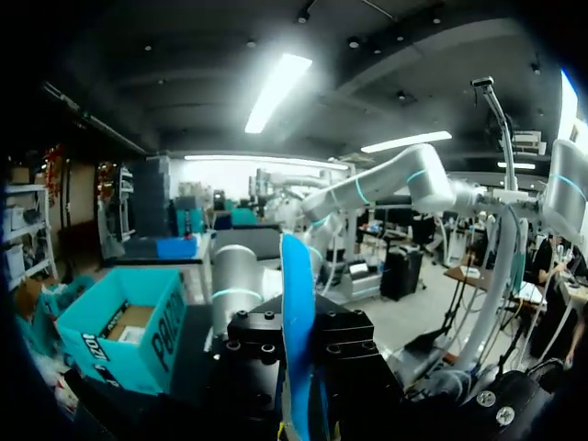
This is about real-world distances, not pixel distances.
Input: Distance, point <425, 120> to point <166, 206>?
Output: 4.369 metres.
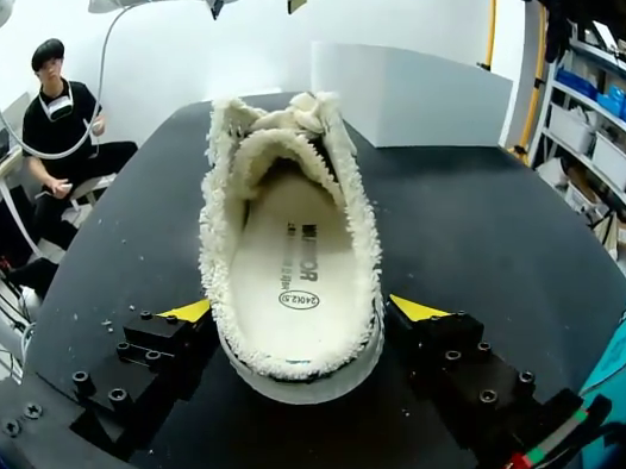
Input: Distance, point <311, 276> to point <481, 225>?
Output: 0.194 metres.
